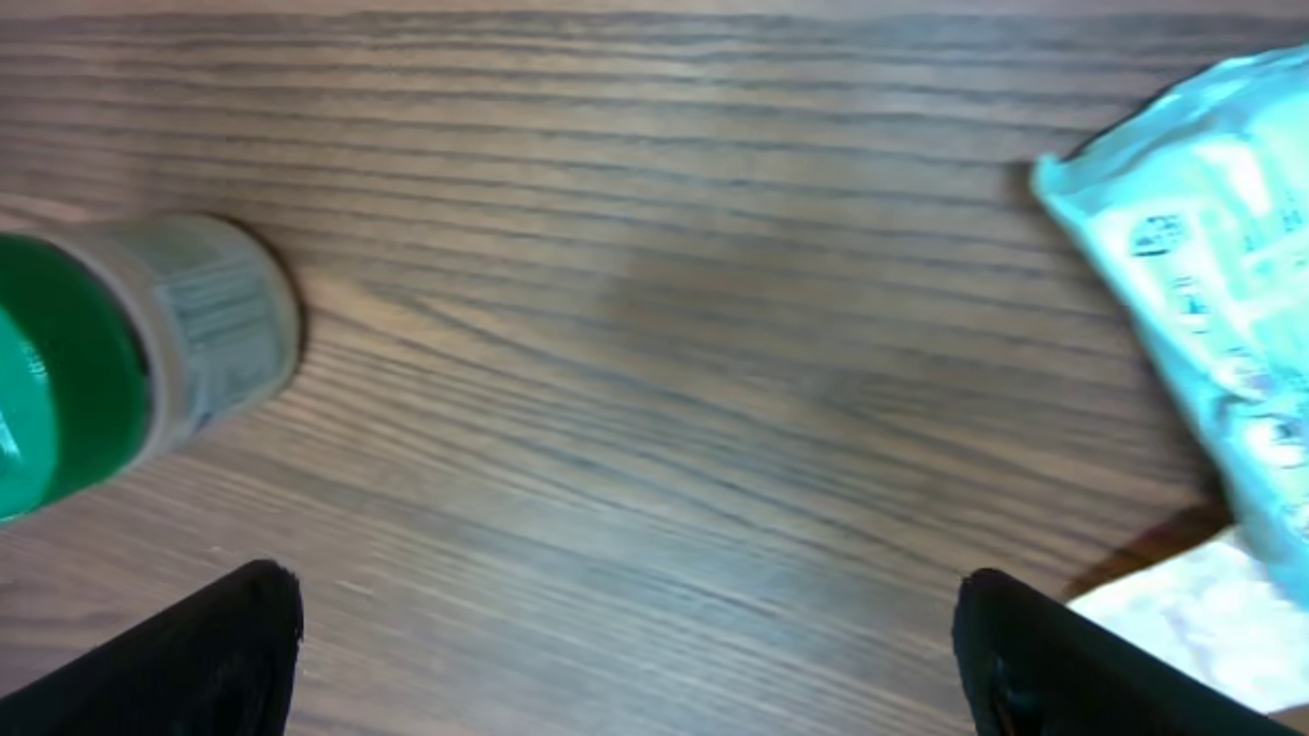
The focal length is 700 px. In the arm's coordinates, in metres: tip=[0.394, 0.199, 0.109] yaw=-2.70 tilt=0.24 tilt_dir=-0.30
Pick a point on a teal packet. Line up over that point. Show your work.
Teal packet: pixel (1230, 330)
Going straight down, the gripper lands at: (714, 364)
Offset right in the picture ≈ 0.115 m
Offset up in the picture ≈ 0.022 m
Picture right, in the arm's axes = (cos(yaw), sin(yaw)) = (cos(-2.70), sin(-2.70)) = (-0.904, -0.427)
Picture up, in the arm's axes = (-sin(yaw), cos(yaw)) = (0.427, -0.904)
Move = offset right · picture right + offset up · picture up = 0.115 · (-0.904, -0.427) + 0.022 · (0.427, -0.904) = (-0.095, -0.069) m
New position = tip + move = (0.394, 0.199) + (-0.095, -0.069) = (0.299, 0.130) m
Length of the move = √((-0.095)² + (-0.069)²) = 0.117 m
Lined up before moving (within 0.02 m)? 0.117 ≥ 0.02, so no
